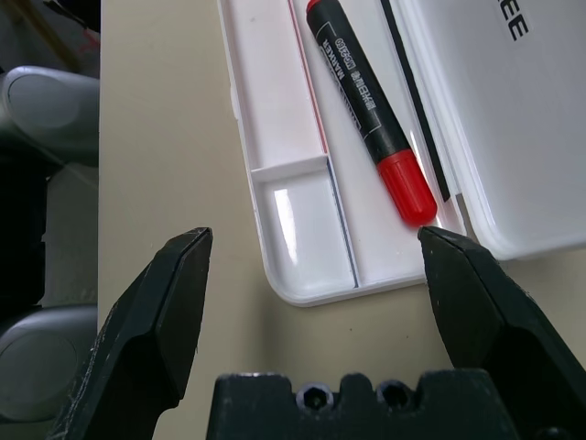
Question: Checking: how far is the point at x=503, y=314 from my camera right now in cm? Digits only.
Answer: 7.7

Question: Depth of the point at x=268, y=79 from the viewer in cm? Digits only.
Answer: 18.5

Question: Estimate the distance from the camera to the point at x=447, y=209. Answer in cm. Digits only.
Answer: 15.4

